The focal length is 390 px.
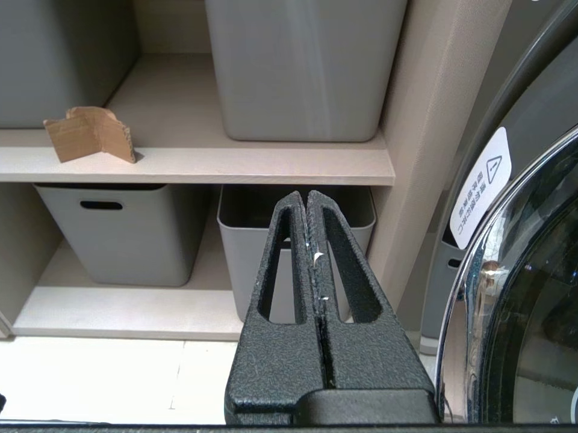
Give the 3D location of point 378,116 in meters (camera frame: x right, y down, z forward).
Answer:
(0.125, -0.141, 0.549)

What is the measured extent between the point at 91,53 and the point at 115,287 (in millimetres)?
496

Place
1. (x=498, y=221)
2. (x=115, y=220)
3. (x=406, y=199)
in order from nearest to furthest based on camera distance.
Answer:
(x=498, y=221), (x=406, y=199), (x=115, y=220)

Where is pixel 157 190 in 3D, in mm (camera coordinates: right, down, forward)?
(-230, -45, 664)

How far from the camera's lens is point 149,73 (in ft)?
2.394

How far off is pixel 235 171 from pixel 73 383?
559mm

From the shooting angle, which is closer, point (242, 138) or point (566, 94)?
point (566, 94)

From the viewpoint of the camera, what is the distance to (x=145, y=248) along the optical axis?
0.761 meters

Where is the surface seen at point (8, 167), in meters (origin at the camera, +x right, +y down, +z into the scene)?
(-0.400, -0.070, 0.528)

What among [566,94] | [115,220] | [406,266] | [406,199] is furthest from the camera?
[115,220]

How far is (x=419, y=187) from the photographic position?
18.52 inches

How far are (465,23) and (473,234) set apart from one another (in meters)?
0.195

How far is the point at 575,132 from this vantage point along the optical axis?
0.209 meters

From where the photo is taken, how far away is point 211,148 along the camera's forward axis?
56.8 centimetres

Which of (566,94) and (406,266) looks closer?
(566,94)

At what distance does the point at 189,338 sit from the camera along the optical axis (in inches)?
31.46

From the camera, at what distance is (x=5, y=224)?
737mm

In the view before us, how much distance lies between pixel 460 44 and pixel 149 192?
0.515 m

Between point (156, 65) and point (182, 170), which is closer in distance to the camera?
point (182, 170)

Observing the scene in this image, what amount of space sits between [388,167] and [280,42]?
218mm

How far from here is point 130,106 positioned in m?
0.648

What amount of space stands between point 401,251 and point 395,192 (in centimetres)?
8.3

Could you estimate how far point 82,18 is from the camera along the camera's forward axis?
0.560m
